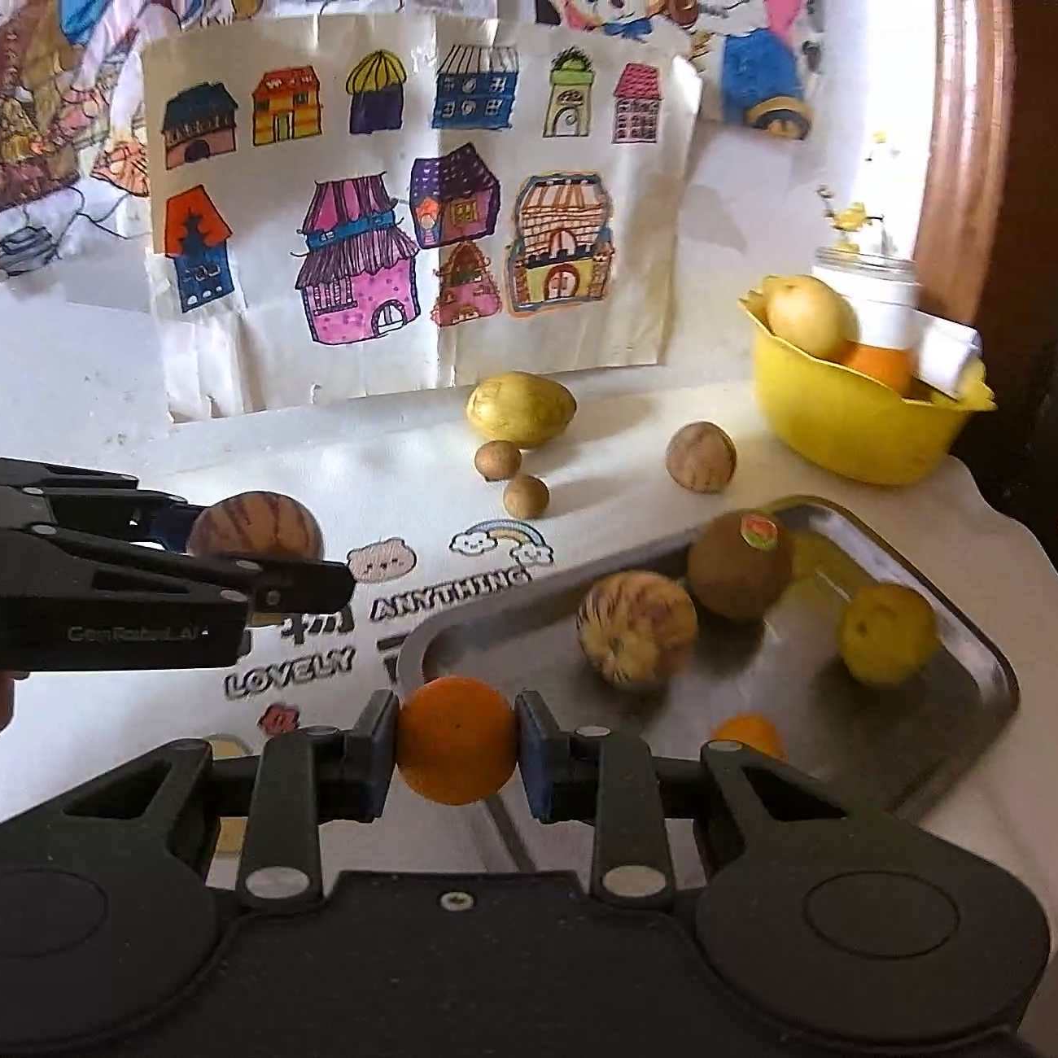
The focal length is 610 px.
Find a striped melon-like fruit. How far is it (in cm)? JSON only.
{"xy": [637, 622], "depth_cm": 24.4}
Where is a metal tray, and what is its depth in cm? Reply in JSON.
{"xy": [895, 747], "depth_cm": 22.8}
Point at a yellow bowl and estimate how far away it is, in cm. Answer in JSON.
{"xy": [837, 417], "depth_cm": 34.1}
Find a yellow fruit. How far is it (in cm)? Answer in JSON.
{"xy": [886, 630], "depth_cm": 22.9}
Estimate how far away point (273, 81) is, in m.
0.252
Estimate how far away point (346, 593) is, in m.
0.200
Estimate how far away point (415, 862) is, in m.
0.214
